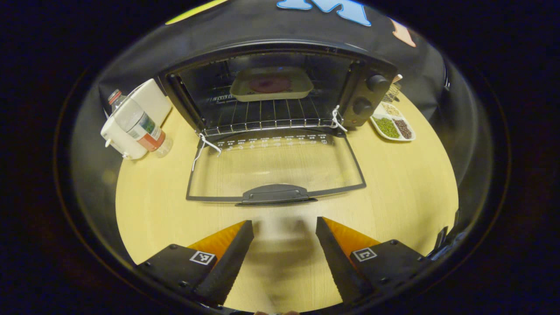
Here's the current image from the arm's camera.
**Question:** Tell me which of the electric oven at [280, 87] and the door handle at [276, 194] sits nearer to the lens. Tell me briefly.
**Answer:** Going with the door handle.

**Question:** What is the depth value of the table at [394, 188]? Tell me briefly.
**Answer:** It's roughly 0.208 meters from the lens.

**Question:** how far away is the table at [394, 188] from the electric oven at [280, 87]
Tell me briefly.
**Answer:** I'd say 0.333 meters.

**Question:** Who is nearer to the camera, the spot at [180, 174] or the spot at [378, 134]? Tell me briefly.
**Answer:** The nearer one is the spot at [180, 174].

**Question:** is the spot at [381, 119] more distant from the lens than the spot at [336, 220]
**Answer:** Yes.

